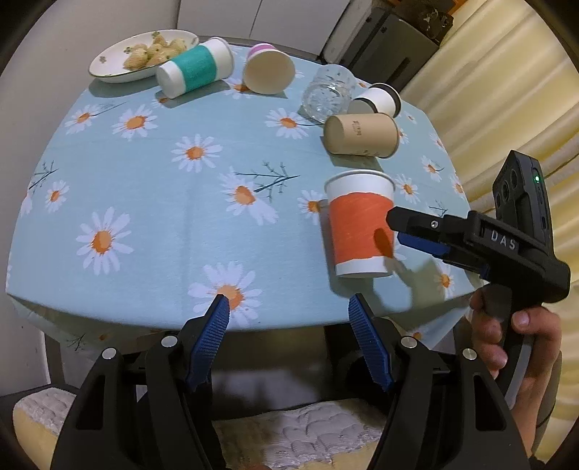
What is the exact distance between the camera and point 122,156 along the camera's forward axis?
0.600ft

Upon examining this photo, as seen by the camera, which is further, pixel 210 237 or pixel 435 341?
pixel 435 341

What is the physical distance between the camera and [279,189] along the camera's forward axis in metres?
0.233

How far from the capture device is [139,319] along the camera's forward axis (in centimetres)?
14.8

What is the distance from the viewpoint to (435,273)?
0.913ft

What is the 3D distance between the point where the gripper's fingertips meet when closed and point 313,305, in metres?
0.080

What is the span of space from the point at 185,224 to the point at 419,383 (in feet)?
0.666

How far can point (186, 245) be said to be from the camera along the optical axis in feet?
0.600

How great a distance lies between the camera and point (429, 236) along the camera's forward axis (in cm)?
14.1

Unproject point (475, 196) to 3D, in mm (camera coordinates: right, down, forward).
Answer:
(810, -200, 716)

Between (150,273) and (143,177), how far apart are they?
0.329 feet

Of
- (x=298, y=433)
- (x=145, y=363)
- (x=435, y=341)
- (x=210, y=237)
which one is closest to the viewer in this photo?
(x=145, y=363)

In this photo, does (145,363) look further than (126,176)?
No

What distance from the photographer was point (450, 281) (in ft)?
0.941

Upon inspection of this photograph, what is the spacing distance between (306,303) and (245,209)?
0.106 metres

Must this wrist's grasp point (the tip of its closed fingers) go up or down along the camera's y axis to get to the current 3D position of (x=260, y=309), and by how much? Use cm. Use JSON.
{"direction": "down", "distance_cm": 2.4}

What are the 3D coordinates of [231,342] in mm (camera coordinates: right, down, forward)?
(-156, 266, 538)

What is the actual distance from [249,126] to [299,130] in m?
0.068

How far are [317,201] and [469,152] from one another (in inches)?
40.10

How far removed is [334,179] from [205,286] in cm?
15.1

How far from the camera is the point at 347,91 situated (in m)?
0.259

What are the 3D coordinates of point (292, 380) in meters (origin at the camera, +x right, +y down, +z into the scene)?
(0.006, 0.395, 0.552)

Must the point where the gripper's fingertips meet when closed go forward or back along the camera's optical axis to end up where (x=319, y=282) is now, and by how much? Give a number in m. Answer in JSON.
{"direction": "forward", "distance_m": 0.083}

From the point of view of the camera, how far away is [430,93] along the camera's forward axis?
0.831m

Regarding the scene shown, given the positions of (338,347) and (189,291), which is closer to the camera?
(189,291)

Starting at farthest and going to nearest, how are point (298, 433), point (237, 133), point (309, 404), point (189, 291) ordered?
point (309, 404), point (298, 433), point (237, 133), point (189, 291)

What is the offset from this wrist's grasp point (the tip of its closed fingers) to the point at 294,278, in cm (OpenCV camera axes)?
(0.3, -0.1, 7.6)
